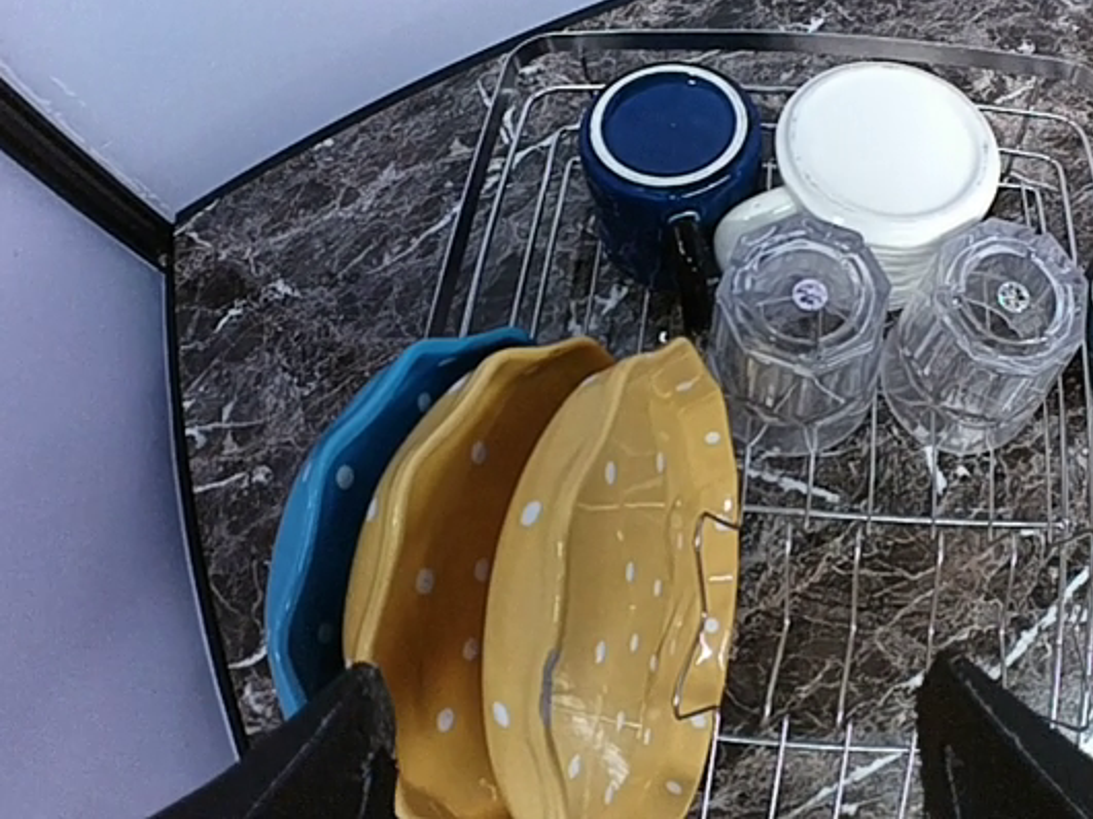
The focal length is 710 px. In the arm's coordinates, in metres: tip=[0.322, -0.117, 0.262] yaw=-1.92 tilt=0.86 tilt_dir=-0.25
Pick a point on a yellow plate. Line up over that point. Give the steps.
Yellow plate: at (647, 649)
Where the gripper would land: (714, 654)
Offset right in the image ≈ -0.023 m
Offset up in the image ≈ 0.004 m
Image right, in the arm's axes = (cos(yaw), sin(yaw)) = (cos(-1.92), sin(-1.92)) = (-0.342, -0.940)
Image up, in the arm's axes = (-sin(yaw), cos(yaw)) = (0.940, -0.342)
Move = offset right · image right + offset up · image up = -0.023 · (-0.342, -0.940) + 0.004 · (0.940, -0.342) = (0.012, 0.020) m
New position = tip + move = (0.322, -0.117) + (0.012, 0.020) = (0.334, -0.097) m
Length of the move = √(0.012² + 0.020²) = 0.023 m
Lined up to begin with (within 0.02 m)? 0.023 ≥ 0.02, so no
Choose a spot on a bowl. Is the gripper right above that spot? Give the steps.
Bowl: at (344, 464)
Where the gripper would land: (714, 654)
Offset right in the image ≈ -0.091 m
Offset up in the image ≈ 0.052 m
Image right, in the arm's axes = (cos(yaw), sin(yaw)) = (cos(-1.92), sin(-1.92)) = (-0.342, -0.940)
Image up, in the arm's axes = (-sin(yaw), cos(yaw)) = (0.940, -0.342)
Move = offset right · image right + offset up · image up = -0.091 · (-0.342, -0.940) + 0.052 · (0.940, -0.342) = (0.080, 0.068) m
New position = tip + move = (0.322, -0.117) + (0.080, 0.068) = (0.402, -0.049) m
Length of the move = √(0.080² + 0.068²) = 0.105 m
Lined up (within 0.02 m)? 0.105 ≥ 0.02, so no
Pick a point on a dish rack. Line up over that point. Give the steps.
Dish rack: at (890, 550)
Where the gripper would land: (714, 654)
Offset right in the image ≈ 0.088 m
Offset up in the image ≈ 0.045 m
Image right, in the arm's axes = (cos(yaw), sin(yaw)) = (cos(-1.92), sin(-1.92)) = (-0.342, -0.940)
Image up, in the arm's axes = (-sin(yaw), cos(yaw)) = (0.940, -0.342)
Move = offset right · image right + offset up · image up = 0.088 · (-0.342, -0.940) + 0.045 · (0.940, -0.342) = (0.012, -0.098) m
New position = tip + move = (0.322, -0.117) + (0.012, -0.098) = (0.334, -0.215) m
Length of the move = √(0.012² + (-0.098)²) = 0.099 m
Lined up to begin with (within 0.02 m)? 0.099 ≥ 0.02, so no
